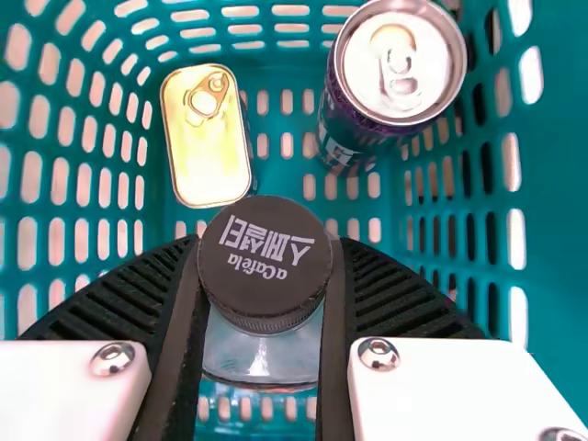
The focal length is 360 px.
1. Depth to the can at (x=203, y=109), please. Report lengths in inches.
Its depth is about 10.0in.
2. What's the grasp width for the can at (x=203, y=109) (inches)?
2.3in
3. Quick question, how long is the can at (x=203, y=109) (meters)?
Roughly 0.101m.
